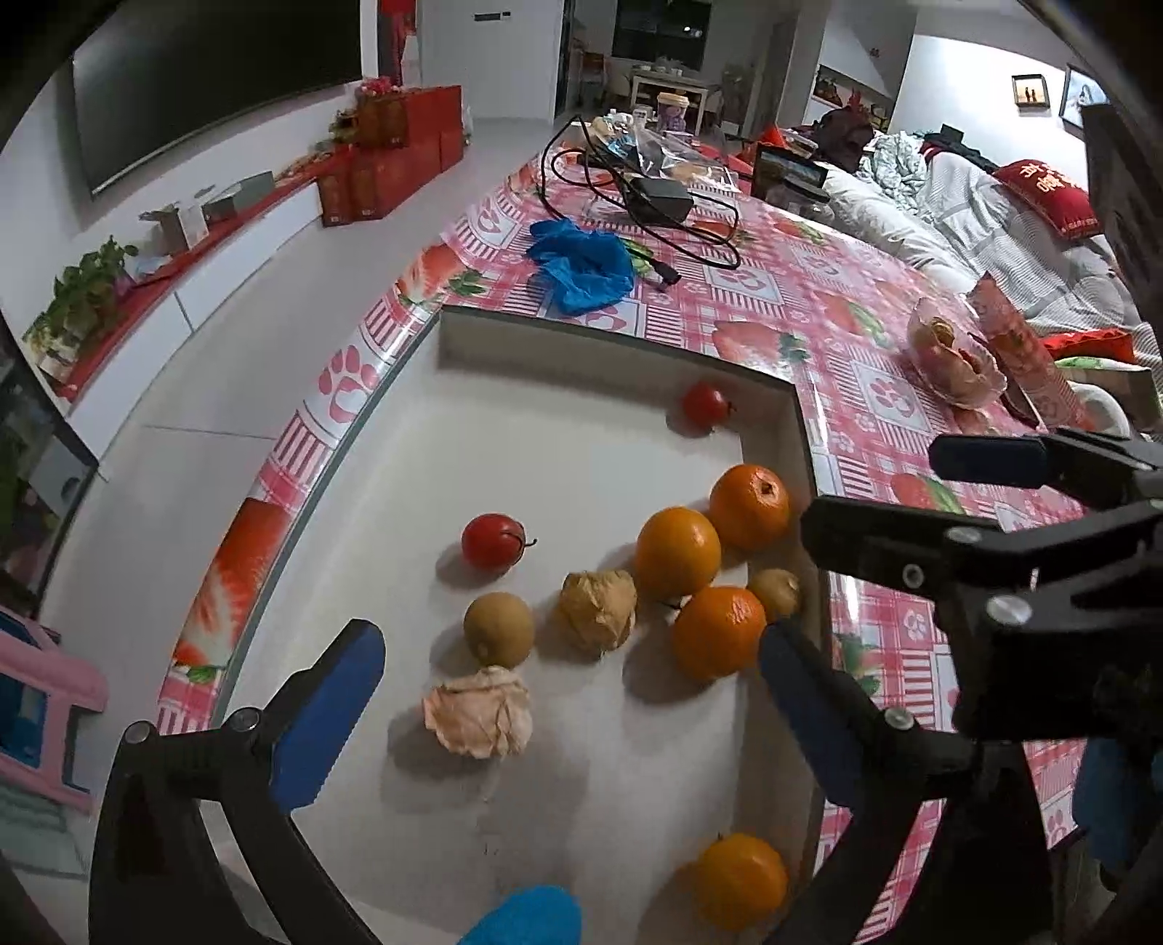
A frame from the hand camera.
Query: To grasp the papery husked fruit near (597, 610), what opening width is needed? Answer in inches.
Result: 1.2
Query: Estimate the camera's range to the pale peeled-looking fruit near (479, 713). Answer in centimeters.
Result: 12.7
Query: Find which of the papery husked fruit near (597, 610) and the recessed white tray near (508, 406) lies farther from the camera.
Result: recessed white tray
